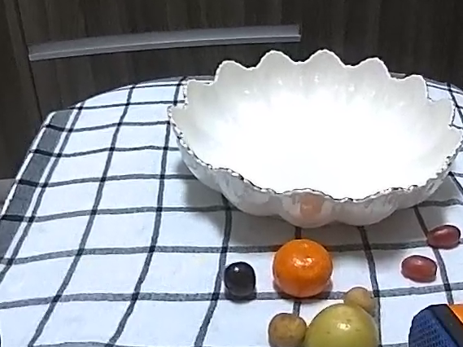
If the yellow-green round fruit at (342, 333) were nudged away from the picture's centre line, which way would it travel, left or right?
right
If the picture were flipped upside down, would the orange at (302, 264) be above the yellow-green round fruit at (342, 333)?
no
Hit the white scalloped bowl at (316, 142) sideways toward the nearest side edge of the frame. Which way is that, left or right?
right
